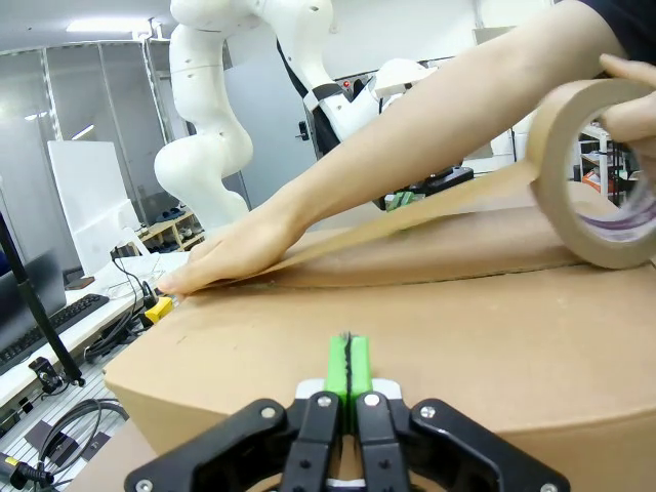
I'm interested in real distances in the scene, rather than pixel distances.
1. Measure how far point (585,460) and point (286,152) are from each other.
3.96 m
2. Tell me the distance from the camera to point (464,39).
3.06 m
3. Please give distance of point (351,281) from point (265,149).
3.89 m
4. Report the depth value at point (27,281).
0.44 m
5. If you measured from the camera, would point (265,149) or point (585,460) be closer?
point (585,460)
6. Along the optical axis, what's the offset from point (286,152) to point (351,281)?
-3.58 m
